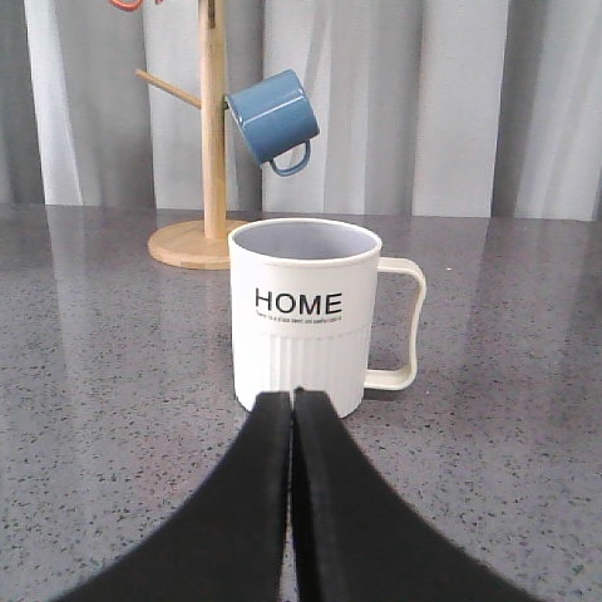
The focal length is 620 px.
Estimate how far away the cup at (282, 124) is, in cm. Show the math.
Real size ≈ 6.7 cm
Edges: (246, 141), (313, 111)
Size in the image = √((313 - 246)² + (141 - 111)²) = 73 px
Depth = focal length × real size / size in the image = 620 × 6.7 / 73 = 56.9 cm
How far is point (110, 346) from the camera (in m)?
0.419
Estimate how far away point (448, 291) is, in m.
0.531
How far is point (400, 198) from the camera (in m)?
0.772
